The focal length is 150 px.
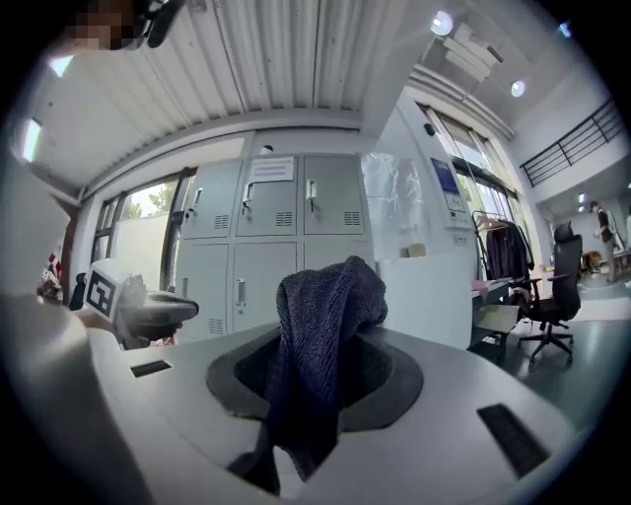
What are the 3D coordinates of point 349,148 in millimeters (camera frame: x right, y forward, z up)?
(325, 1260, 984)

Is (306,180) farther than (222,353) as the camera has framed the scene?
Yes

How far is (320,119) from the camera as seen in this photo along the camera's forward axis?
119.8 centimetres

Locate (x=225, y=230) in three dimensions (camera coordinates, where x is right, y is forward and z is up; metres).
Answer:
(-0.402, 0.599, 0.088)

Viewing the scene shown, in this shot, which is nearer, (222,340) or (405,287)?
(222,340)

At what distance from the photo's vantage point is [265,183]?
65.1 centimetres

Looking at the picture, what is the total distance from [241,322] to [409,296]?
0.689 m

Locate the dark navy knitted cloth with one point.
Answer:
(321, 336)

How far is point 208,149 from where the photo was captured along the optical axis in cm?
125.8

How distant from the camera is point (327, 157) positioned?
27.38 inches

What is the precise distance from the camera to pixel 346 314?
0.257ft

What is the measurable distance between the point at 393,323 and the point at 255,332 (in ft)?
1.986

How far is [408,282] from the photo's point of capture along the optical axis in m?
0.543

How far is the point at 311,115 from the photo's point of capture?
1.184m

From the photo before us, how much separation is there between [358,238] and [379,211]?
24.4cm

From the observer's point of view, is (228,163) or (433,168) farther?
(433,168)

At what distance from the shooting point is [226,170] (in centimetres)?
66.1

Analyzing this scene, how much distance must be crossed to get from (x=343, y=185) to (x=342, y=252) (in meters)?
0.322
